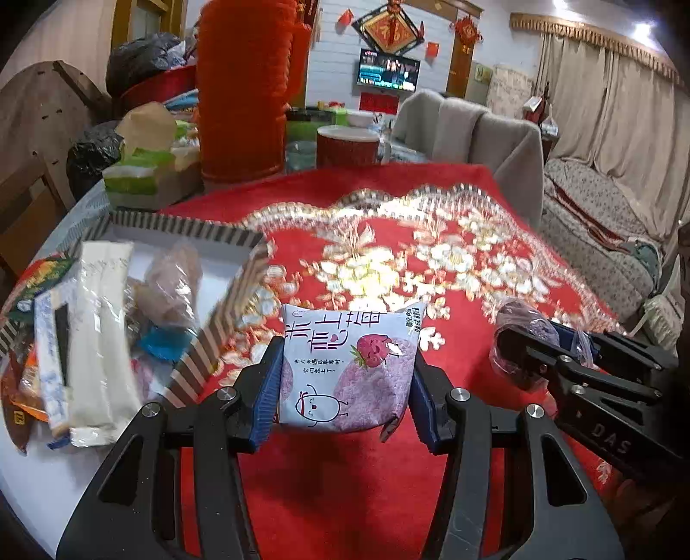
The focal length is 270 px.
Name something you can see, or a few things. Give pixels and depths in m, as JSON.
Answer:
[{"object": "green tissue box", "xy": [138, 181], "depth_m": 0.255}, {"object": "red cup", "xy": [345, 146], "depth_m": 0.293}, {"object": "white snack packet", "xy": [349, 366], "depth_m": 0.097}, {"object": "red floral tablecloth", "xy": [388, 267], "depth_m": 0.247}, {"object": "bag", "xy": [522, 318], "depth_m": 0.139}, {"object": "striped box", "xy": [242, 241], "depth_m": 0.205}]

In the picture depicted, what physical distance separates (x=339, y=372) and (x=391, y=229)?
230mm

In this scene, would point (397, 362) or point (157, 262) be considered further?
point (157, 262)

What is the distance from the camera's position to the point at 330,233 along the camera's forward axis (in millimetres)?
279

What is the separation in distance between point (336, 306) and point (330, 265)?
0.049 metres

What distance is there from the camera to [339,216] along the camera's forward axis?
0.305 m

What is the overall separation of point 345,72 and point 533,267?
9.576 ft

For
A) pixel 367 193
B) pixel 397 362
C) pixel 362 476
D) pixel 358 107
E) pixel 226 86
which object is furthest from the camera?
pixel 358 107

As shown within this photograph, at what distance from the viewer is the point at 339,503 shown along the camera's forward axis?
10.3cm

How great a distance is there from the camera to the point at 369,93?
7.905 feet

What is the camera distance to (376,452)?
12.8 cm

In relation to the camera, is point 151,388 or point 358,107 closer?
point 151,388

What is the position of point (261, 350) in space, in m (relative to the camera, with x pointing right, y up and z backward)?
(-0.054, -0.047, -0.171)

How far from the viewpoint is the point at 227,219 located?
276mm

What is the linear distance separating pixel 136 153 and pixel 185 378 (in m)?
0.353

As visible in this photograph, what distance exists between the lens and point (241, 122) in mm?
259

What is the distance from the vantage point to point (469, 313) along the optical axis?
0.213 meters

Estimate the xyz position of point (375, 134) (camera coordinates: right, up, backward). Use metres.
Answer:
(0.048, 0.204, -0.326)
